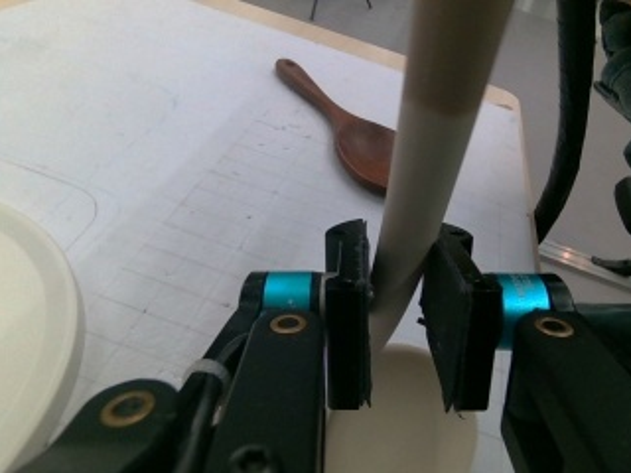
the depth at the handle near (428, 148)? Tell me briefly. The depth of the handle near (428, 148) is 69 mm.
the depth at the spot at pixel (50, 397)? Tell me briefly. The depth of the spot at pixel (50, 397) is 179 mm.
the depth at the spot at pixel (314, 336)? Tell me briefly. The depth of the spot at pixel (314, 336) is 68 mm.
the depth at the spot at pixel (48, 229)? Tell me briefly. The depth of the spot at pixel (48, 229) is 250 mm.
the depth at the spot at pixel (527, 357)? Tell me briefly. The depth of the spot at pixel (527, 357) is 65 mm.
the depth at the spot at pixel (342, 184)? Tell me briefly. The depth of the spot at pixel (342, 184) is 325 mm.
